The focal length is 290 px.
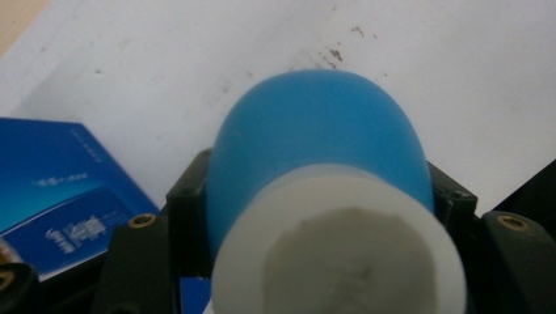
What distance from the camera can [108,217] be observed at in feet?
0.846

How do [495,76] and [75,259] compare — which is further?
[495,76]

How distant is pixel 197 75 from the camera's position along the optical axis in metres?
0.313

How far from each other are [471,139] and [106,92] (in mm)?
405

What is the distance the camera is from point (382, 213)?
0.177 ft

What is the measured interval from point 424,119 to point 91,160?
0.353m

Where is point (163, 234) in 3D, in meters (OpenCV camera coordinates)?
(-0.028, 0.019, 0.068)

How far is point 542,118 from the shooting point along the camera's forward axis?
293 millimetres

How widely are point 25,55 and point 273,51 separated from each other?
0.286 meters

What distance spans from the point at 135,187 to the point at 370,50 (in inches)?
11.81

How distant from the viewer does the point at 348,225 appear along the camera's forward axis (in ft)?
0.178

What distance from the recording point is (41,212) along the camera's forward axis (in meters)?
0.208

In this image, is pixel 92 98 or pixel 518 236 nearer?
pixel 518 236

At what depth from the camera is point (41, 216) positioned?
206 millimetres

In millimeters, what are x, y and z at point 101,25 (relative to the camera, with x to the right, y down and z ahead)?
(-197, -148, 315)

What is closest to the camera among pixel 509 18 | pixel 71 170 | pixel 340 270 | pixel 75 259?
pixel 340 270

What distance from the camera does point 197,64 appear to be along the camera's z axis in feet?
1.024
